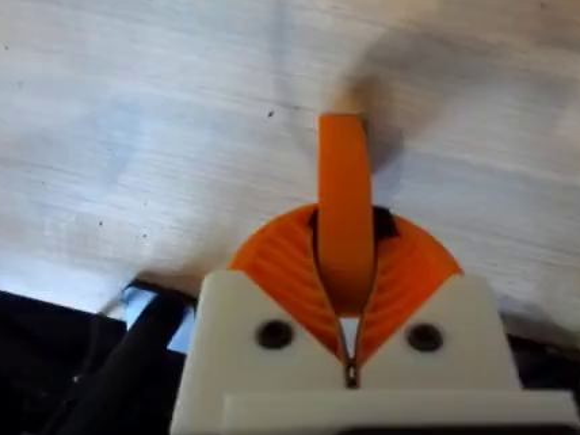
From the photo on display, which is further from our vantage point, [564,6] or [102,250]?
[102,250]

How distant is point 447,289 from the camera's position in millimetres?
158

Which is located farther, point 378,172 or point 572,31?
point 378,172

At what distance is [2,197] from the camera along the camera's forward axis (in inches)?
11.93

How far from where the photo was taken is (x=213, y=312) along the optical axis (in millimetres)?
148

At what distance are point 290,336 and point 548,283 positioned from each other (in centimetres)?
17.4

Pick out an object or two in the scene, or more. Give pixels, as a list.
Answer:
- small orange wedge (342, 191)

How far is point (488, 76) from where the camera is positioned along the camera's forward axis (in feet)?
0.680

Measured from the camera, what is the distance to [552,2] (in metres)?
0.188

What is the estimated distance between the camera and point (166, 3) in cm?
22.5

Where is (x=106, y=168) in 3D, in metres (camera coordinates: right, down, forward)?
(-0.097, -0.026, 0.276)

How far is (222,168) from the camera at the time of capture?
10.26 inches

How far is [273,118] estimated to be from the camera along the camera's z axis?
0.790 ft

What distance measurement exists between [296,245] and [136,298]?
170mm

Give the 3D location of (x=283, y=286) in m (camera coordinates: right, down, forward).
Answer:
(-0.002, 0.023, 0.163)

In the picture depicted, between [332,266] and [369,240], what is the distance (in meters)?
0.016

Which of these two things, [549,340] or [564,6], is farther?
[549,340]

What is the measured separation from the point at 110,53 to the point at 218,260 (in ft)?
0.398
